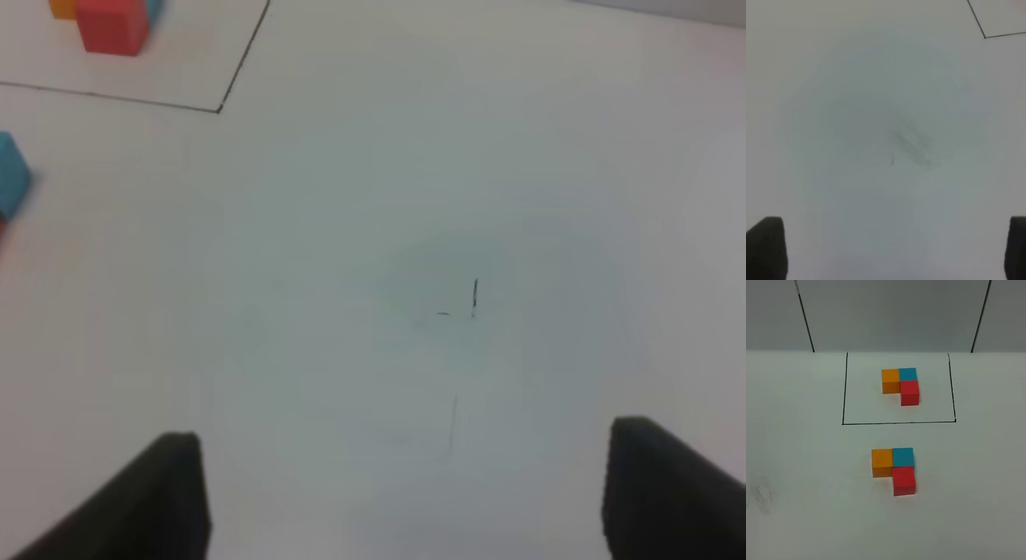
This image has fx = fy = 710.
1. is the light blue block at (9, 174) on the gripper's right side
Nope.
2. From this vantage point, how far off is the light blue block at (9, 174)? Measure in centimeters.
43.7 centimetres.
